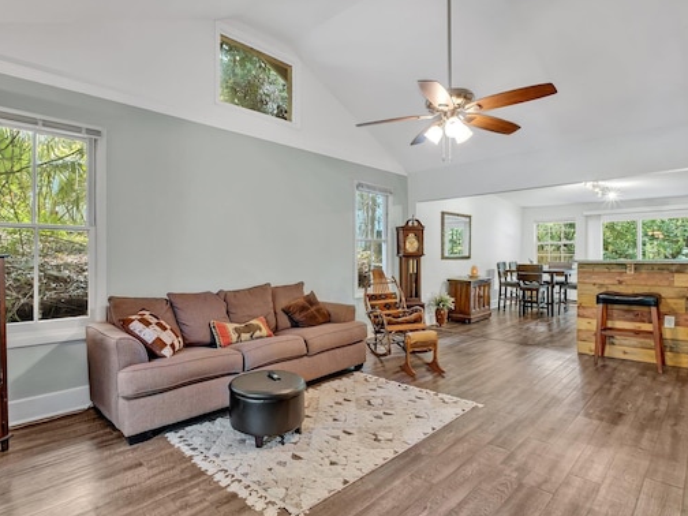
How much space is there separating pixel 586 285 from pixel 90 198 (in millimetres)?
5606

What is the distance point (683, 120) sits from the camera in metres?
4.45

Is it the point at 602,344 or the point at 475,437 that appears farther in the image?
the point at 602,344

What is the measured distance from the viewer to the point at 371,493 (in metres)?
2.07

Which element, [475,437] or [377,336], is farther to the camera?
[377,336]

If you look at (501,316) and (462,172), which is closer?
(462,172)

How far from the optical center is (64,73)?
300 centimetres

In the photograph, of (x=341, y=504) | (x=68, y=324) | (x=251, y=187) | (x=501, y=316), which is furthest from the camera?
(x=501, y=316)

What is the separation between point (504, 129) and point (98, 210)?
341 centimetres

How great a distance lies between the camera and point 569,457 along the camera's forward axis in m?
2.50

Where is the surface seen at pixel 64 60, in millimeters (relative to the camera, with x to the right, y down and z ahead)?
(-2192, -1544, 2992)

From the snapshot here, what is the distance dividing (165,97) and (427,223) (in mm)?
4875

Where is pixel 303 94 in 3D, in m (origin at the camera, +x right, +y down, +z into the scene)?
(-0.51, -2.02, 4.92)

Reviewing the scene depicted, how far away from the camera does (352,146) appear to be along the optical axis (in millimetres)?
5591

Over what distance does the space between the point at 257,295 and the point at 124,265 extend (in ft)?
4.21

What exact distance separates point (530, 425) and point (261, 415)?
6.44ft

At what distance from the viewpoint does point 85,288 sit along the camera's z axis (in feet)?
10.4

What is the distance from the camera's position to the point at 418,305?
5847mm

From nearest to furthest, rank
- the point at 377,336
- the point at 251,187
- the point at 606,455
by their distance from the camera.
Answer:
1. the point at 606,455
2. the point at 251,187
3. the point at 377,336

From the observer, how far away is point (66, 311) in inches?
122

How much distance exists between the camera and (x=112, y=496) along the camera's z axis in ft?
6.45

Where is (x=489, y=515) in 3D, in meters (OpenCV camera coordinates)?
(0.70, 1.24, 1.94)

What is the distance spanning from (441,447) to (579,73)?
3866 mm
